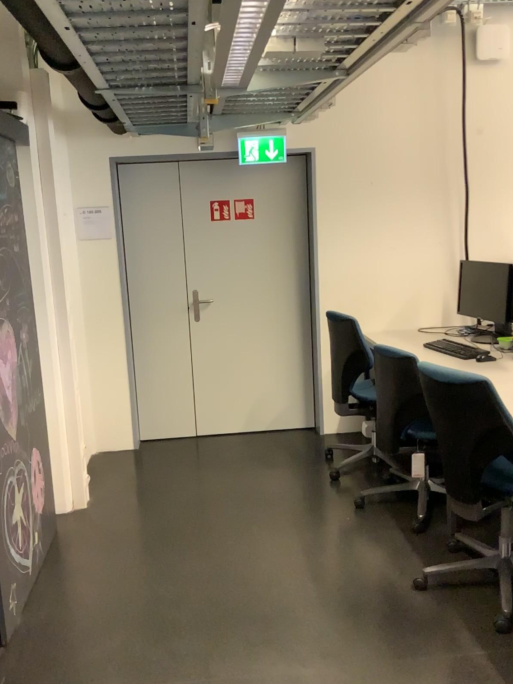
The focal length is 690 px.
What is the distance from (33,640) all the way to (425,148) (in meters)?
3.80

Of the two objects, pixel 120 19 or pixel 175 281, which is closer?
pixel 120 19

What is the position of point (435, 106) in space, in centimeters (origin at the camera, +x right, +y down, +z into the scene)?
(121, -159, 466)

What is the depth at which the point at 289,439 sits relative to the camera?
195 inches

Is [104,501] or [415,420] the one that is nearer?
[415,420]

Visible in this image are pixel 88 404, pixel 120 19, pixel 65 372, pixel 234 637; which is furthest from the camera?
pixel 88 404

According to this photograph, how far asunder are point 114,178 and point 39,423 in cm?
197

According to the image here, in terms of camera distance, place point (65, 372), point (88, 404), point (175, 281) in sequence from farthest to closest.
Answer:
point (175, 281) > point (88, 404) > point (65, 372)

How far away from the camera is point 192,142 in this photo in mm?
4498

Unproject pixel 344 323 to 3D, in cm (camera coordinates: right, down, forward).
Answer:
(52, -11, 409)

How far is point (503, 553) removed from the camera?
2713mm

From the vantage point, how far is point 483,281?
4.25m

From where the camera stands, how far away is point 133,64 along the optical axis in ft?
7.43

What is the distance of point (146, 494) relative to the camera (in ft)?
13.2

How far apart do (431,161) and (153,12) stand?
3380 mm

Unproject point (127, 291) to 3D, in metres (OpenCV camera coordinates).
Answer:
(-0.91, -0.36, 4.82)

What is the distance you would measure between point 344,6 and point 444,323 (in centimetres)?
334

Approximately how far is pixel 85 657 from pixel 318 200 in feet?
10.6

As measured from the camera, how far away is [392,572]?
121 inches

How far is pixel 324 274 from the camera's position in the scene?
15.8 feet

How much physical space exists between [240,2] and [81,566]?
2.57 m

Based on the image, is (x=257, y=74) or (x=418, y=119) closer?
(x=257, y=74)

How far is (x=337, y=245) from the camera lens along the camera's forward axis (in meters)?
4.80
